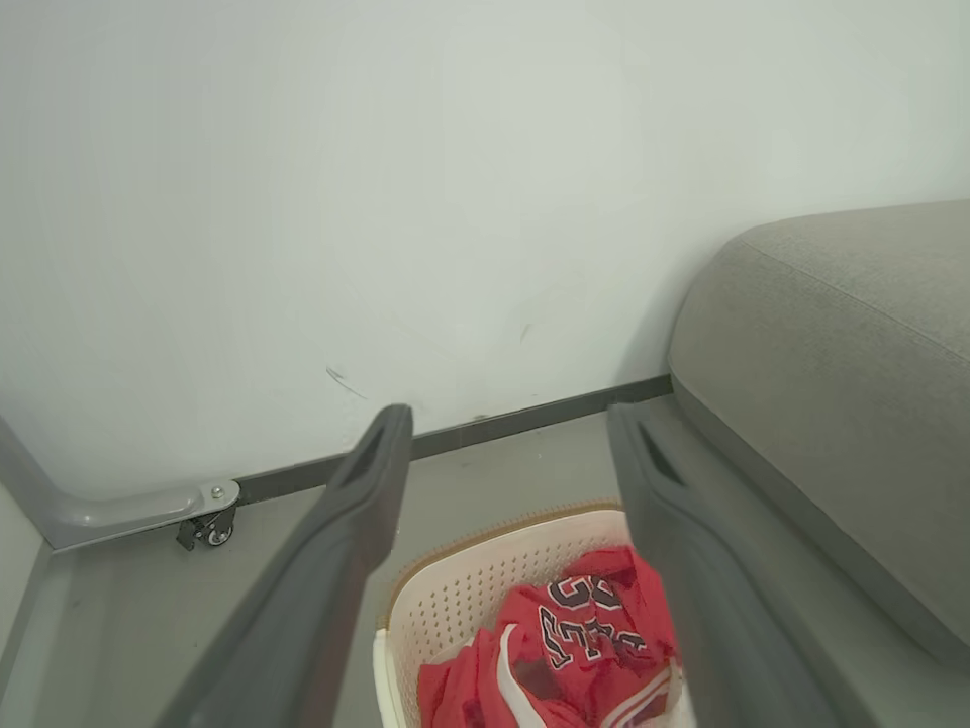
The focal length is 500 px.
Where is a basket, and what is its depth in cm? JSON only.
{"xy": [481, 576], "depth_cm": 47.2}
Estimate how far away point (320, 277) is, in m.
0.53
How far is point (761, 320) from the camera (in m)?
0.59
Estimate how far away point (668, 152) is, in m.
0.61
